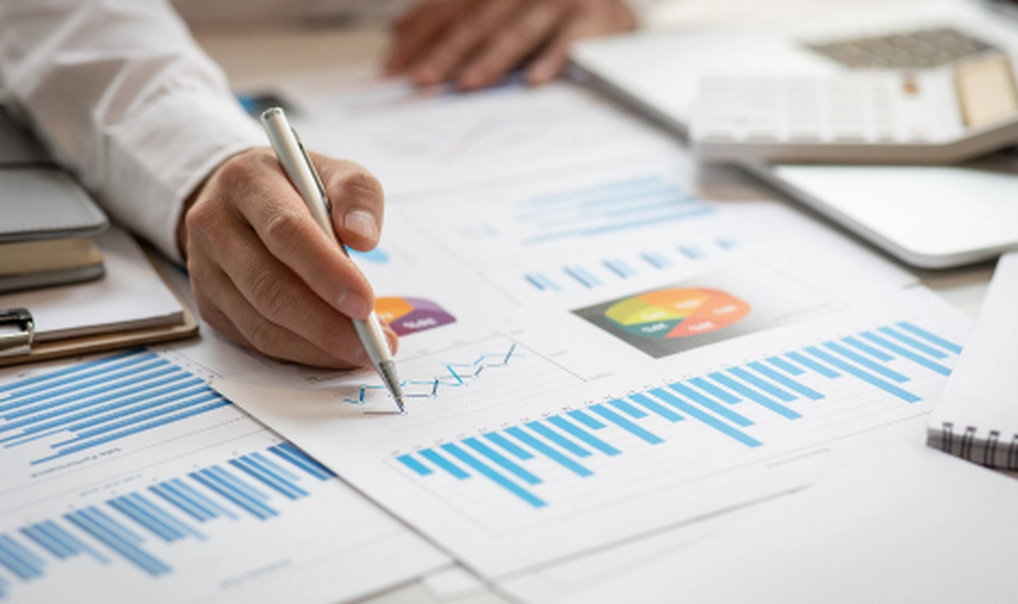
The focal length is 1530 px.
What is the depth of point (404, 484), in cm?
51.1
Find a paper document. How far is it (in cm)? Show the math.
Pixel: (609, 365)
Edges: (221, 391), (965, 320)
Apparent size = √((965 - 221)² + (391 - 320)²) = 747 px
Actual size ≈ 28.2 cm
Distance from the camera = focal length × actual size / apparent size = 1530 × 28.2 / 747 = 57.8 cm
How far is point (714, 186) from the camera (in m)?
0.753
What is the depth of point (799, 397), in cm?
55.9
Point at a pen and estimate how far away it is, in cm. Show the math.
Pixel: (324, 221)
Edges: (272, 108), (404, 410)
Apparent size = √((404 - 272)² + (410 - 108)²) = 330 px
Actual size ≈ 12.6 cm
Distance from the camera = focal length × actual size / apparent size = 1530 × 12.6 / 330 = 58.4 cm
